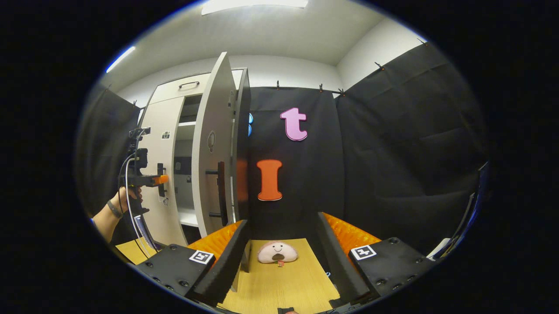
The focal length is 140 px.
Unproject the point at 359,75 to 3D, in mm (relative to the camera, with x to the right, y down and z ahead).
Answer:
(1087, -1324, 1344)

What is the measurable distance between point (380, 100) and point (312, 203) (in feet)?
3.15

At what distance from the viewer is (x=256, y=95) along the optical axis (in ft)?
3.32

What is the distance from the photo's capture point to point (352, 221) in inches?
32.60

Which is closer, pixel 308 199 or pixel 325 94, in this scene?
pixel 308 199

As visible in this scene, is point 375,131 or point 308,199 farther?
point 308,199

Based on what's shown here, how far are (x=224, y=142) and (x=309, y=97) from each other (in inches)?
37.58

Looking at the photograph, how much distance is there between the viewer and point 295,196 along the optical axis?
0.96m

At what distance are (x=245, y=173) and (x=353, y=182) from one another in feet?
2.42

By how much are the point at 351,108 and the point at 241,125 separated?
2.940ft

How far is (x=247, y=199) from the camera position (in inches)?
30.17

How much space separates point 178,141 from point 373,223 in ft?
4.59

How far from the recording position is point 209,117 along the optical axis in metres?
0.26

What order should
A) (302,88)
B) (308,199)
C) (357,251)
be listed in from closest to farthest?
(357,251) → (308,199) → (302,88)

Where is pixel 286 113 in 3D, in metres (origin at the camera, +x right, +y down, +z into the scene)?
(0.047, -0.406, 1.008)

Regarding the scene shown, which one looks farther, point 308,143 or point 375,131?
point 308,143

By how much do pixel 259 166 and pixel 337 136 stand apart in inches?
25.54

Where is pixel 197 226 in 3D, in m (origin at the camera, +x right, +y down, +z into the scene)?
(-0.335, 0.301, 0.427)

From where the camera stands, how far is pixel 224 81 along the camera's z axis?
1.025 ft

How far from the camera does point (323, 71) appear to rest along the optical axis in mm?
1798

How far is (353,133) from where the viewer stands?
0.93 metres

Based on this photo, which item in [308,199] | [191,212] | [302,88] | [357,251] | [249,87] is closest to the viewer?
[357,251]

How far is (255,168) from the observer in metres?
0.97
